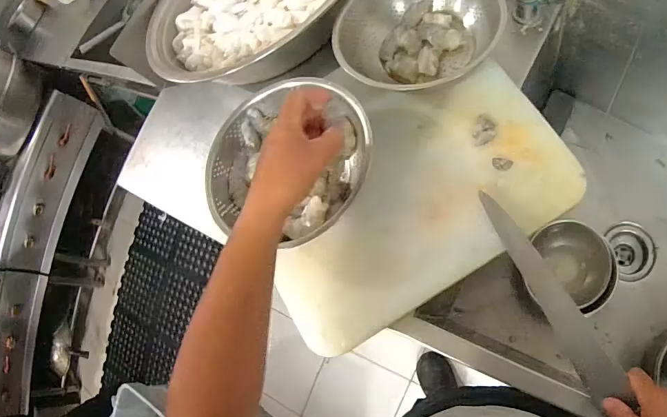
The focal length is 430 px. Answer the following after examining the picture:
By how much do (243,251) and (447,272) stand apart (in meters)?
0.235

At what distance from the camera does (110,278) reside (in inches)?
73.13

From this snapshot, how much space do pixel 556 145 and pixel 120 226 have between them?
1.910 m

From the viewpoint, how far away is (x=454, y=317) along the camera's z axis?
72.6 cm

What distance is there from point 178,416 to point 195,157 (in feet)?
1.587

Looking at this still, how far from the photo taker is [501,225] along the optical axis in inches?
17.15

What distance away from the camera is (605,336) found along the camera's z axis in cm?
63.5

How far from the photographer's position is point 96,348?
183.9 centimetres

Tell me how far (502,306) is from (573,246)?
172 millimetres

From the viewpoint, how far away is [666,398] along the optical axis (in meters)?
0.263

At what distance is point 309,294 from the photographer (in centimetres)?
51.6

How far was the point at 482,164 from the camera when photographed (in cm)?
46.8

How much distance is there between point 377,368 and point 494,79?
1.066 metres

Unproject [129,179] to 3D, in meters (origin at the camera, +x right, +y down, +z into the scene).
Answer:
(-0.383, -0.069, 0.728)

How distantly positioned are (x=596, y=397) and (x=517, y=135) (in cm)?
31.2

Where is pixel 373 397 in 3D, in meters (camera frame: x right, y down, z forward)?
(0.113, 0.598, 1.259)

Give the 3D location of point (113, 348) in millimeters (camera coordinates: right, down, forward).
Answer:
(-1103, 590, 1776)

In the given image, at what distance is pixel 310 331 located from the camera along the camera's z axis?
1.648 feet
